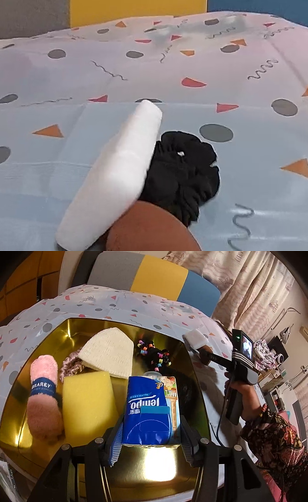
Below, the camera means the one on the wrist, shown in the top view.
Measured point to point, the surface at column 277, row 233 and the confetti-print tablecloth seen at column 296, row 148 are 10.2 cm apart.
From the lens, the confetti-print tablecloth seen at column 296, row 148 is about 23.3 cm away.
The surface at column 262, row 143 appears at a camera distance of 23.9 cm.
